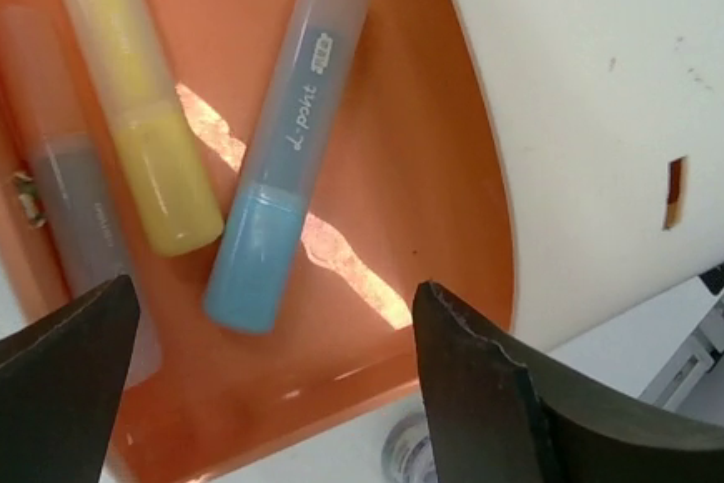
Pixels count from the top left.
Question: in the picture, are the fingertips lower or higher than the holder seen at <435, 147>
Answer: lower

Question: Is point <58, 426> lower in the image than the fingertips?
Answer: yes

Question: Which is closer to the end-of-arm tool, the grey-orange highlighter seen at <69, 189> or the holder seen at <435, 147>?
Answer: grey-orange highlighter

